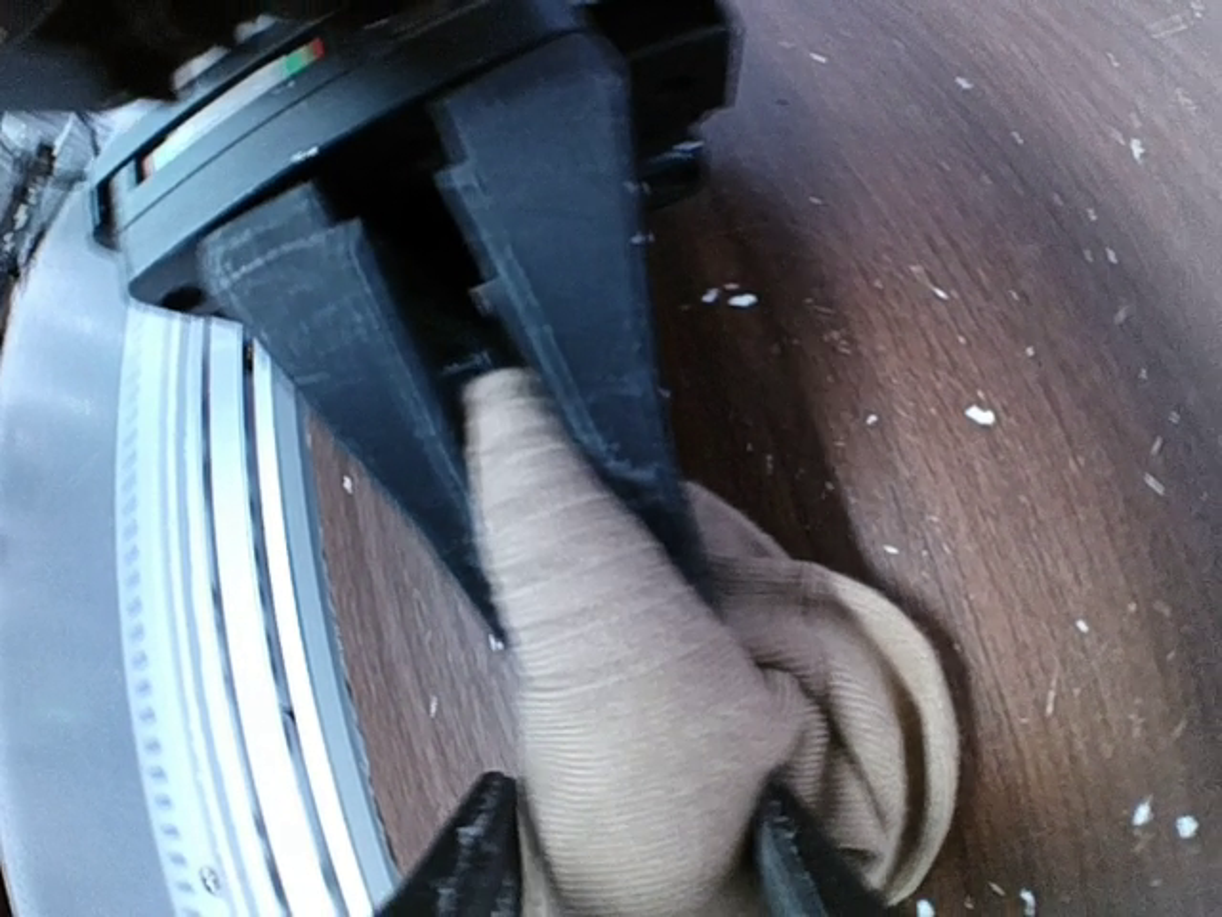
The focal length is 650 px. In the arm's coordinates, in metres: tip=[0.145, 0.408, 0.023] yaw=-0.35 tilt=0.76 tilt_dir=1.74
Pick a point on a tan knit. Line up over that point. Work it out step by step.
Tan knit: at (663, 705)
Spot straight below the gripper: (630, 802)
Gap right in the image ≈ 0.017 m
Gap up in the image ≈ 0.020 m
Image right, in the arm's axes = (cos(yaw), sin(yaw)) = (cos(-0.35), sin(-0.35)) = (0.939, -0.343)
Image up, in the arm's axes = (-sin(yaw), cos(yaw)) = (0.343, 0.939)
Move = gap right × image right + gap up × image up = 0.017 × (0.939, -0.343) + 0.020 × (0.343, 0.939) = (0.023, 0.013) m
New position = tip + move = (0.145, 0.408) + (0.023, 0.013) = (0.168, 0.421) m
Distance to move = √(0.023² + 0.013²) = 0.026 m
Already lined up (within 0.02 m)? 0.026 ≥ 0.02, so no
